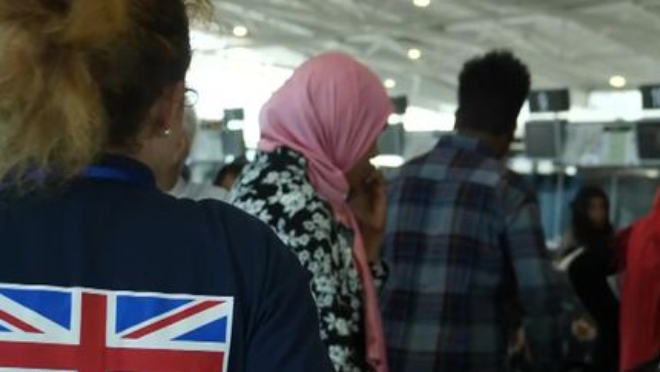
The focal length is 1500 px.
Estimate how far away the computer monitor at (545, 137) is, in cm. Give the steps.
Opposite edges: (523, 138), (565, 138)
True size ≈ 30.3 cm
Apparent size = 565 − 523 = 42 px
Distance from the camera = focal length × true size ÷ apparent size = 1500 × 30.3 ÷ 42 = 1082.1 cm
